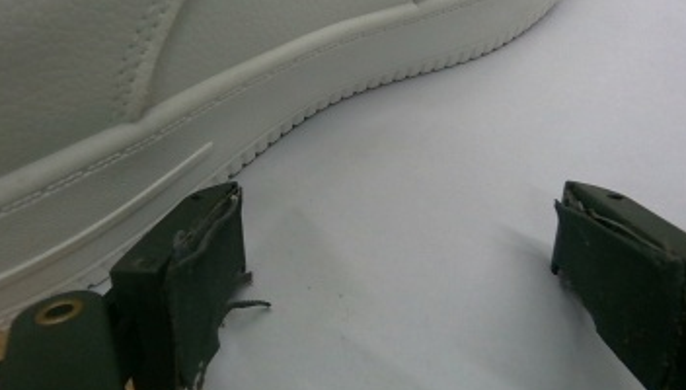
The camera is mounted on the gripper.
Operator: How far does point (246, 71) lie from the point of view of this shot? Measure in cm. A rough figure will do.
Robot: about 10 cm
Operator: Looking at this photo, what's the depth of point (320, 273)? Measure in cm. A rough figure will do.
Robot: about 11 cm
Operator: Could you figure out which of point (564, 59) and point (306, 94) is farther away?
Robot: point (564, 59)
